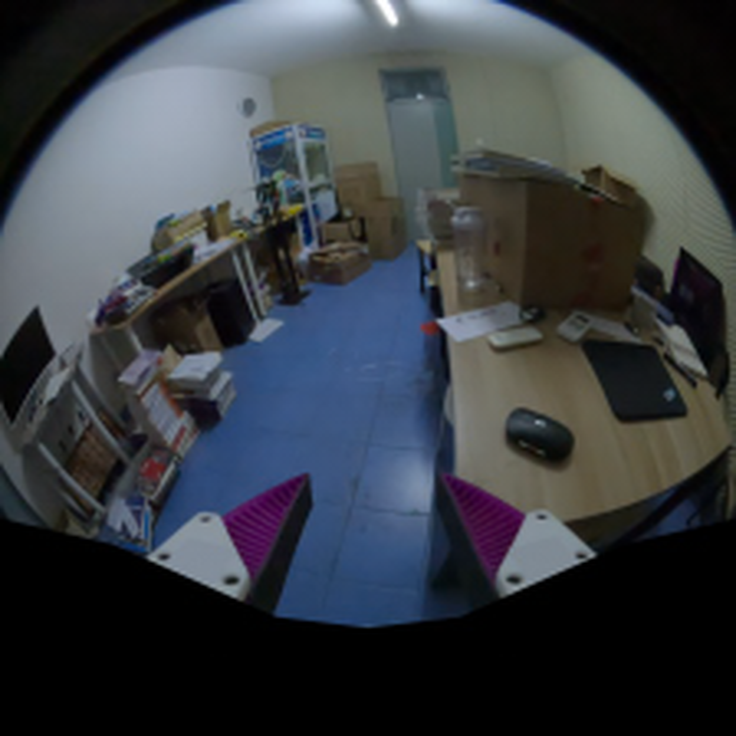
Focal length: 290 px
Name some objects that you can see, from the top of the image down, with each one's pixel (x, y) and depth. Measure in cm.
1. large cardboard box: [359, 185], 275.4 cm
2. large cardboard box: [218, 221], 189.6 cm
3. clear plastic bottle: [468, 225], 57.6 cm
4. large cardboard box: [386, 231], 295.4 cm
5. large cardboard box: [340, 231], 292.6 cm
6. large cardboard box: [553, 244], 48.5 cm
7. large cardboard box: [333, 264], 258.1 cm
8. white paper sheet: [468, 326], 55.8 cm
9. large cardboard box: [185, 326], 166.4 cm
10. white calculator: [573, 330], 48.2 cm
11. stack of books: [152, 405], 108.0 cm
12. black computer mouse: [533, 432], 31.1 cm

